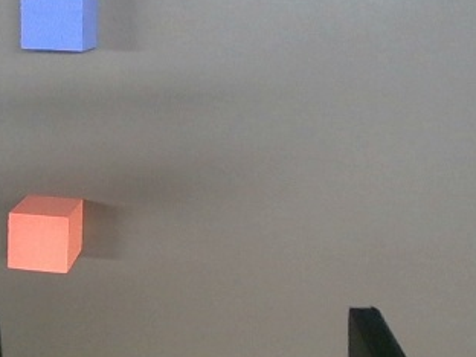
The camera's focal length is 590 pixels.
To reach the horizontal middle of the picture, the orange block at column 43, row 223 must slide right.
Horizontal centring requires the blue block at column 60, row 17 to move toward the right.
